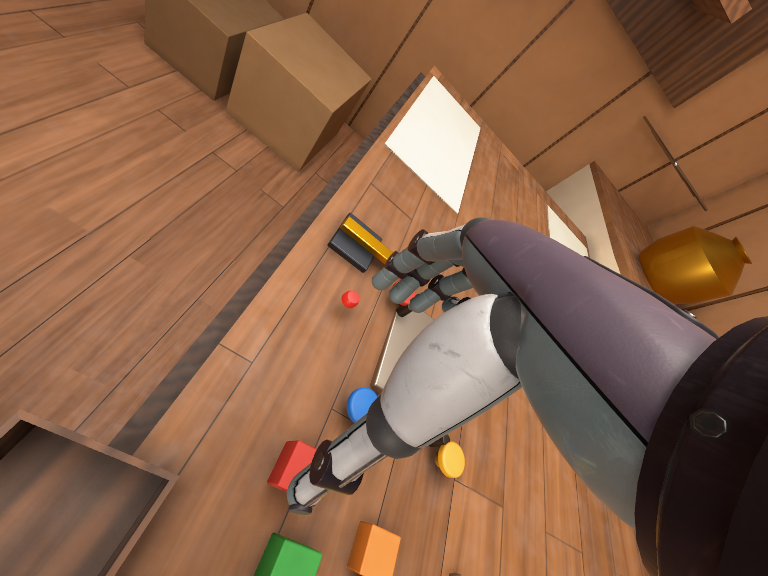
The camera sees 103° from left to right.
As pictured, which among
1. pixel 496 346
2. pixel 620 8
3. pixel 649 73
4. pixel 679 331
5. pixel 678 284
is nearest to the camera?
pixel 679 331

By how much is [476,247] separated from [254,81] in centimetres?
173.1

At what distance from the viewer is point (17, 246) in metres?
0.920

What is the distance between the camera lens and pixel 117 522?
260 millimetres

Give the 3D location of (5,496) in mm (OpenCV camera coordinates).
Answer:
(-287, 158, 232)

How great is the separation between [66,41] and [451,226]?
1.746 metres

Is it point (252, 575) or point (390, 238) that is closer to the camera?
point (252, 575)

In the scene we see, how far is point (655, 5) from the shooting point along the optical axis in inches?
52.75

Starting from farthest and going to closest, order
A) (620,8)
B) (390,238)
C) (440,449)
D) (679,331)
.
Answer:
(620,8), (390,238), (440,449), (679,331)

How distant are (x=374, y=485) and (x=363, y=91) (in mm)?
1986

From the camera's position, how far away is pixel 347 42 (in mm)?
1818

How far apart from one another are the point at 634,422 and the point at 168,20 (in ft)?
6.620

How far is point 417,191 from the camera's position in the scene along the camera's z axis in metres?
0.755

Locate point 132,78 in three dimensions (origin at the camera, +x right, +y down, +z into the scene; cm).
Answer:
(-110.6, -92.1, 134.9)

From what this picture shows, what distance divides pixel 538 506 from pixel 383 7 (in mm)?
2221

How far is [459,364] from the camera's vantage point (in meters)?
0.082

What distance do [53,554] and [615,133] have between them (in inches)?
95.62

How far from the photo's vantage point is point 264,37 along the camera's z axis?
133.0 cm

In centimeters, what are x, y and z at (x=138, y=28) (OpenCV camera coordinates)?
(-117.4, -124.1, 146.8)

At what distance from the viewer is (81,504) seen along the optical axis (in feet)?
0.828

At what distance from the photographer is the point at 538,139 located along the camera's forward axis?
188.0cm

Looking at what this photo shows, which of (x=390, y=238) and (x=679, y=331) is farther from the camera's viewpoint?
(x=390, y=238)

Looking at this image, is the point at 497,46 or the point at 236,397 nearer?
the point at 236,397
